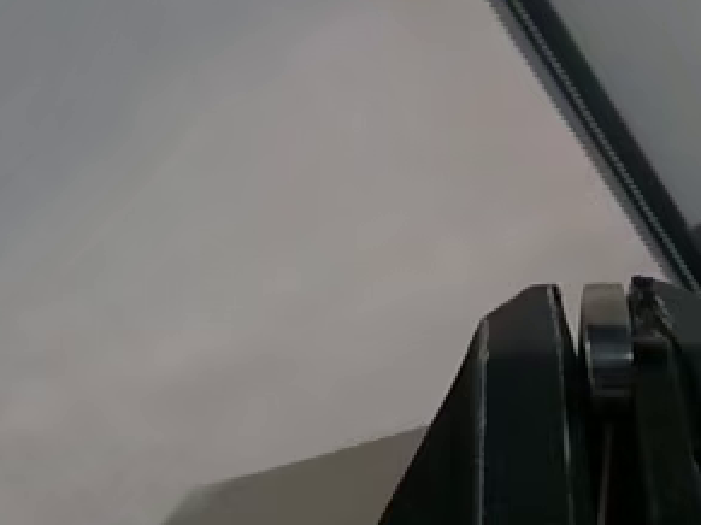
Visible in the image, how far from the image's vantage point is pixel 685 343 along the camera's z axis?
75 millimetres

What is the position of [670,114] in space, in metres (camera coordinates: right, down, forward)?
(0.245, -0.114, 0.701)

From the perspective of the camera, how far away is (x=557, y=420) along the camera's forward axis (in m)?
0.069

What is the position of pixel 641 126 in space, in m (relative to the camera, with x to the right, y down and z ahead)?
(0.228, -0.107, 0.719)

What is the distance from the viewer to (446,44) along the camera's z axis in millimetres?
780

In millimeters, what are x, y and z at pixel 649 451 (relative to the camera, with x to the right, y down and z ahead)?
(22, 14, 67)

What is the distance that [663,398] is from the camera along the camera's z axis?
0.234ft

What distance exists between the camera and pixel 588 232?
2.622ft

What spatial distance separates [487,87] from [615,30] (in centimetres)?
12.7

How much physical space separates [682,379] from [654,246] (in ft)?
2.346

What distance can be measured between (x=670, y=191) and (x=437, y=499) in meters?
0.714

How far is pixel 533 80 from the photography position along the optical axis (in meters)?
0.763

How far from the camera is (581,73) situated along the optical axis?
28.72 inches

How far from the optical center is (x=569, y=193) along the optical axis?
791 millimetres

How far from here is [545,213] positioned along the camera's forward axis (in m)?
0.811
